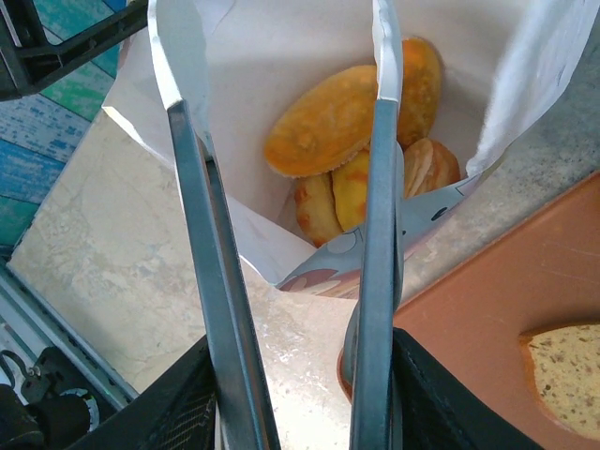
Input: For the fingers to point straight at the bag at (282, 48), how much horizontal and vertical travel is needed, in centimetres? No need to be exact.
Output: left: 2 cm, then up: 6 cm
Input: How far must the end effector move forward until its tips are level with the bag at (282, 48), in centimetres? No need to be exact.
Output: about 22 cm
